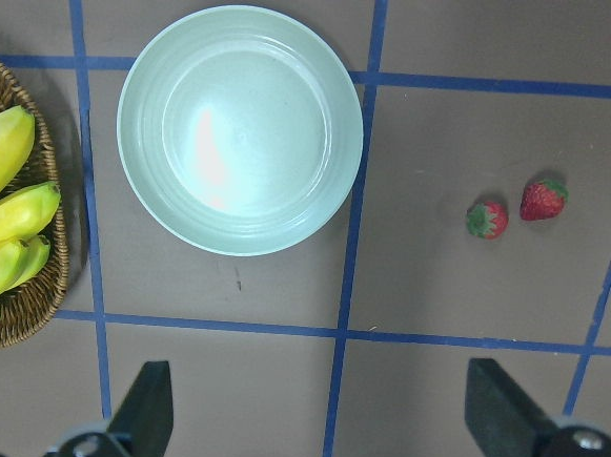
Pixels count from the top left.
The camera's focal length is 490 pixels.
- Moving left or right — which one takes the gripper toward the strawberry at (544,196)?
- right
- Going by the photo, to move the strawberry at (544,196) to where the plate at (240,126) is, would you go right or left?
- left
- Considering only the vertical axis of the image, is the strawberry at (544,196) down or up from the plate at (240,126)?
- down
